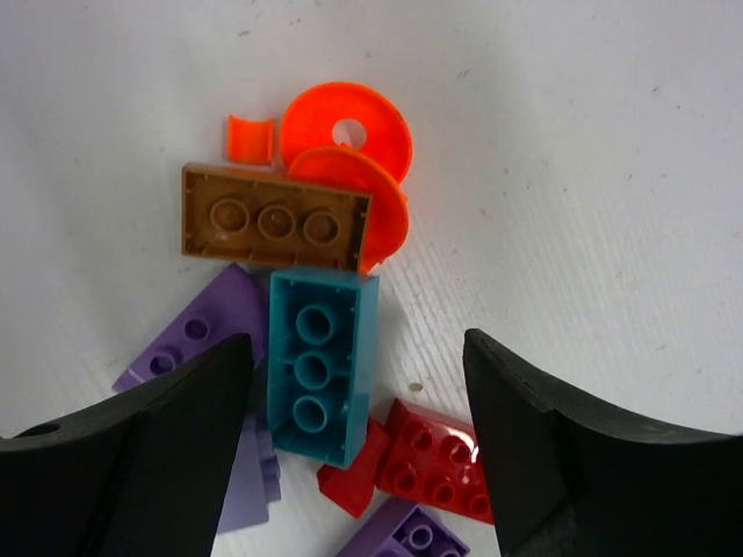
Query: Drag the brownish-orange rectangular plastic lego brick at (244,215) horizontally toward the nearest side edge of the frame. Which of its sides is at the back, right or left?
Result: right
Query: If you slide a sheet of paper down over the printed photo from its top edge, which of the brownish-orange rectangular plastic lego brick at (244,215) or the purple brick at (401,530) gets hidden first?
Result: the brownish-orange rectangular plastic lego brick
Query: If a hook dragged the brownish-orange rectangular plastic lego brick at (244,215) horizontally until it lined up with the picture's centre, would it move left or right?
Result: right
